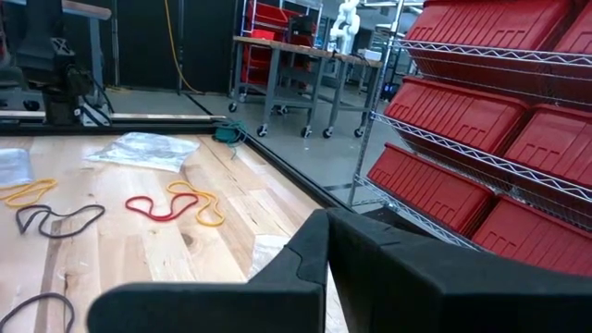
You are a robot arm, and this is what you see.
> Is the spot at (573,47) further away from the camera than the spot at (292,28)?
Nope
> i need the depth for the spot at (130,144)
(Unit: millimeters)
605 mm
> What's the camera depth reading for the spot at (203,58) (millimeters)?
4595 mm
